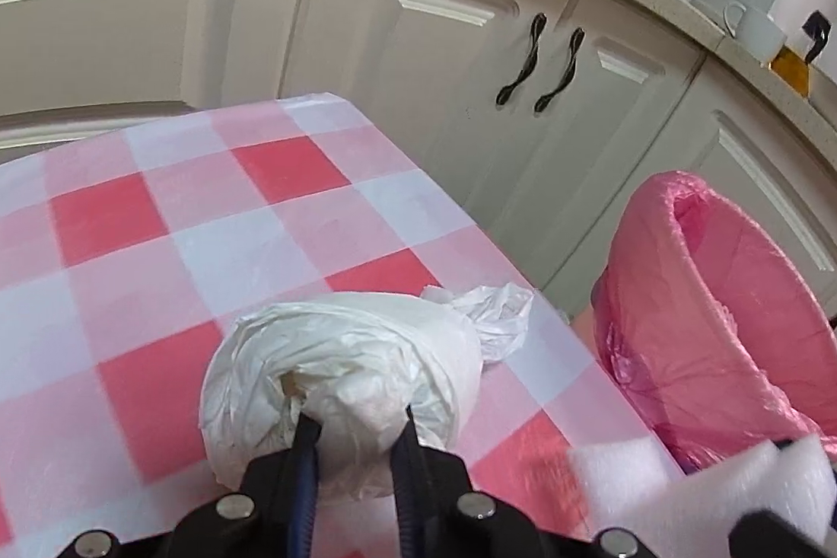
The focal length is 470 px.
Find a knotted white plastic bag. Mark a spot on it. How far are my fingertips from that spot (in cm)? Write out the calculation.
Where the fingertips would meet: pixel (355, 425), depth ~ 13.1 cm
Knotted white plastic bag: pixel (351, 366), depth ~ 11.6 cm
Ahead = object depth - fingertip depth = 11.6 - 13.1 = -1.5 cm
Right of the fingertips ~ -0.1 cm
Down from the fingertips ~ -1.9 cm
Straight-line distance = sqrt(ahead**2 + right**2 + down**2) = sqrt((-1.5)**2 + (-0.1)**2 + (-1.9)**2) = 2.4 cm
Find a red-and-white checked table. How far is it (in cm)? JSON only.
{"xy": [55, 290], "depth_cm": 18.4}
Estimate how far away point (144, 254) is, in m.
0.209
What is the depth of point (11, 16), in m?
0.271
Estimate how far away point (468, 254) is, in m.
0.268
